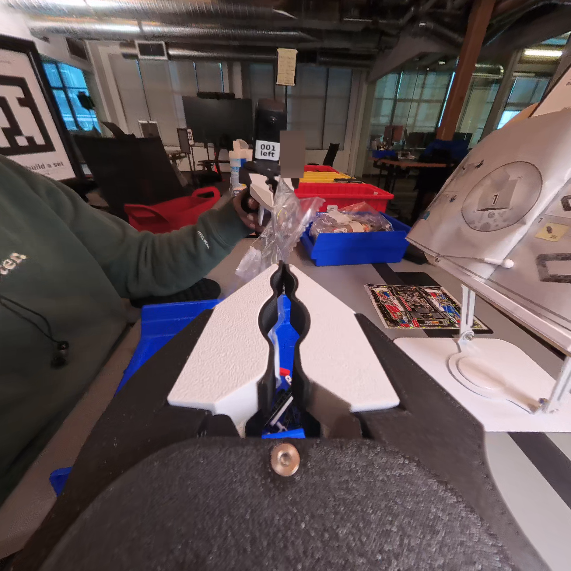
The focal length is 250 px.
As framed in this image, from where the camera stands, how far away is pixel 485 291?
0.955ft

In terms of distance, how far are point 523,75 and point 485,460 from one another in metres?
7.241

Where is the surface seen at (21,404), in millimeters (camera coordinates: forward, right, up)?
(280, -301, -135)

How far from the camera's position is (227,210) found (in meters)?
0.454

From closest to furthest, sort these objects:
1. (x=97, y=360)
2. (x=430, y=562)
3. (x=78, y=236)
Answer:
(x=430, y=562) < (x=97, y=360) < (x=78, y=236)

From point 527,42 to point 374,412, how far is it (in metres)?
6.470

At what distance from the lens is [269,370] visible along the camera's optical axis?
72 mm

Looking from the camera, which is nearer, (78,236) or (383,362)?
(383,362)

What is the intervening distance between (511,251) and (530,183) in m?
0.076

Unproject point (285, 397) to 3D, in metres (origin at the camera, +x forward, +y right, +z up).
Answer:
(0.319, 0.000, -0.147)

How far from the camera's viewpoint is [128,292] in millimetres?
480

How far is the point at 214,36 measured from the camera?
475.4cm

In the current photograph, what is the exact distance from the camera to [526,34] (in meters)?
3.761

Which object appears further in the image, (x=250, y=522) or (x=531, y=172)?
(x=531, y=172)

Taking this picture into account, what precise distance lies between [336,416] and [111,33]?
7305mm

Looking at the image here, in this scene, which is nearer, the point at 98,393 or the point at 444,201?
the point at 98,393

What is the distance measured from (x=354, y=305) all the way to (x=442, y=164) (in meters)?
3.289

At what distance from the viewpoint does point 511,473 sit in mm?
268

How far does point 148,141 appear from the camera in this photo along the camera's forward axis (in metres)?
1.250

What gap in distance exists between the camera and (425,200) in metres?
3.394

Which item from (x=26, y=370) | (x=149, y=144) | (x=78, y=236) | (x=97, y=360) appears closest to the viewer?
(x=26, y=370)

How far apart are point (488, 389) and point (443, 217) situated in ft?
0.852

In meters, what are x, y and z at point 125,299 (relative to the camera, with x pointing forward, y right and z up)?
(0.542, -0.352, -0.030)
